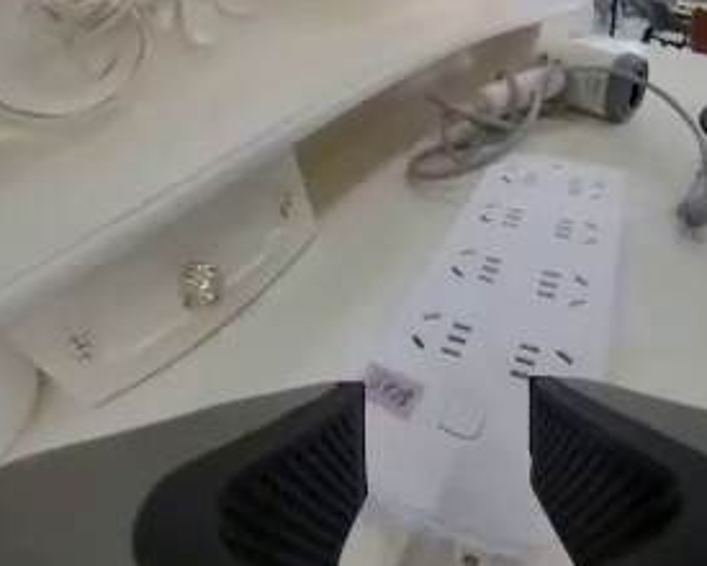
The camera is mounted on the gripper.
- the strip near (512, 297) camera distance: 16.6 centimetres
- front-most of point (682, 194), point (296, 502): point (296, 502)
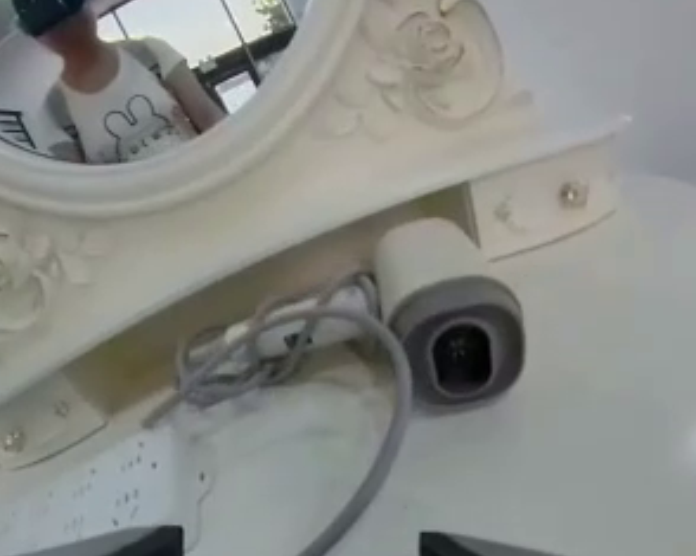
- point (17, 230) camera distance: 29.2 centimetres
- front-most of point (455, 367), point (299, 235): point (455, 367)
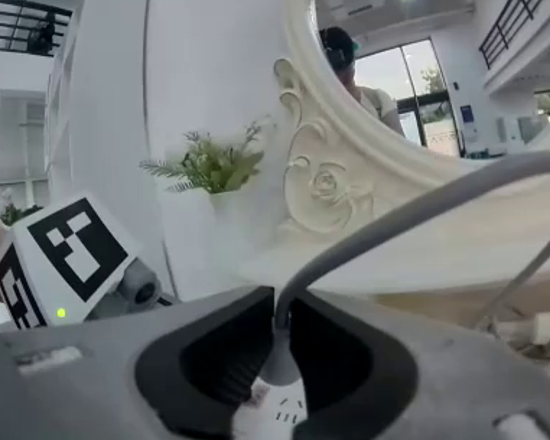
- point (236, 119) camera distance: 42.2 centimetres
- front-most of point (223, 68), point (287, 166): point (287, 166)
